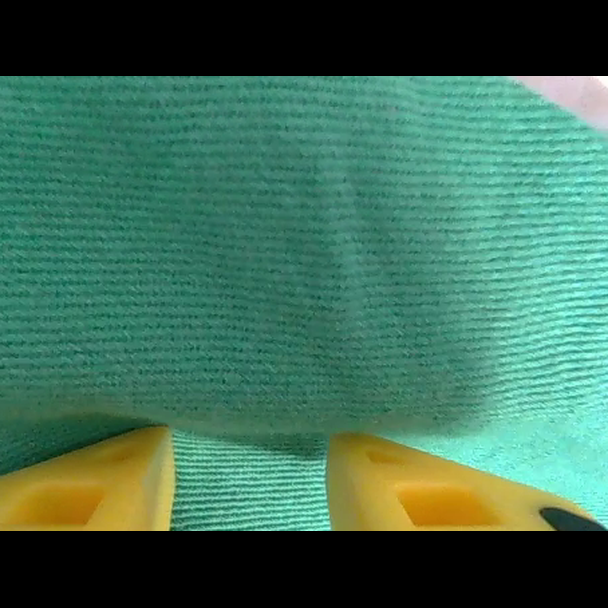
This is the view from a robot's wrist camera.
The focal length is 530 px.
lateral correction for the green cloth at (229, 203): Left: 0.3 cm.
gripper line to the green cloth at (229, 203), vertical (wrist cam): Up: 4.4 cm.
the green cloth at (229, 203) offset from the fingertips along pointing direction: 0.8 cm.
